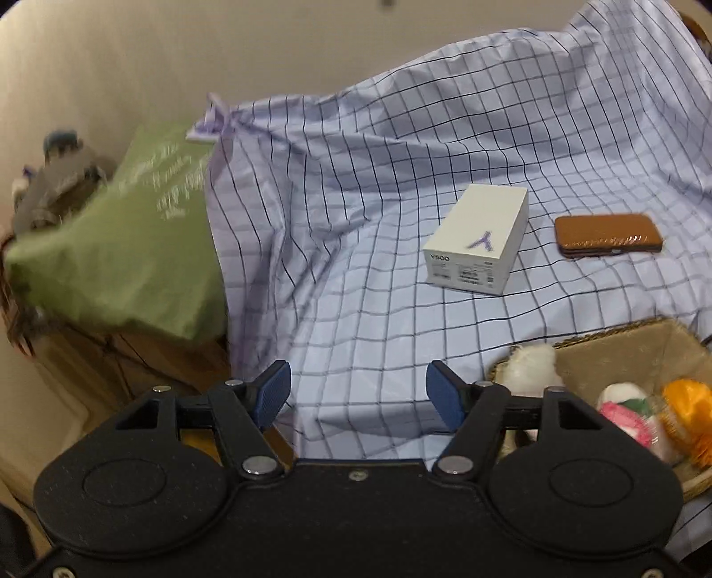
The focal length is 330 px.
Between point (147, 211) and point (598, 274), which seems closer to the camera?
point (598, 274)

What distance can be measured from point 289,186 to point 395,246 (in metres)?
0.220

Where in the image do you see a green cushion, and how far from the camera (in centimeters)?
(116,236), 32.9 centimeters

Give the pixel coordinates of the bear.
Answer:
(532, 369)

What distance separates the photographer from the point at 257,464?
0.194ft

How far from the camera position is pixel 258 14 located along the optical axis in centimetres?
46.0

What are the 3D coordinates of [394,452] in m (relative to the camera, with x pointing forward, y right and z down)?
(0.331, 0.039, 0.177)

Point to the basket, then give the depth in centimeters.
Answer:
[623,343], 24.9 centimeters

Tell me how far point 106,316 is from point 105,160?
26.54 inches

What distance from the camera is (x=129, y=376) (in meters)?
1.109

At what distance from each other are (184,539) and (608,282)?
1.260 feet

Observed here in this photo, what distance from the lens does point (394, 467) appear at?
0.061m

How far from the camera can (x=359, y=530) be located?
4.4 centimetres

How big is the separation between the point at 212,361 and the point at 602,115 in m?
0.856

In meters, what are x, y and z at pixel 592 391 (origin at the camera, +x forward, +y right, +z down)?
(0.267, 0.241, 0.104)

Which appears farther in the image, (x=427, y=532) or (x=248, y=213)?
(x=248, y=213)

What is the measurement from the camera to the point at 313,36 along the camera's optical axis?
1.609ft

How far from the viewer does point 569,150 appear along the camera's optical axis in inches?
19.11

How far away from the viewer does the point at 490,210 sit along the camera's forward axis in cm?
39.3

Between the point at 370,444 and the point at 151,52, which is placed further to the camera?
the point at 151,52
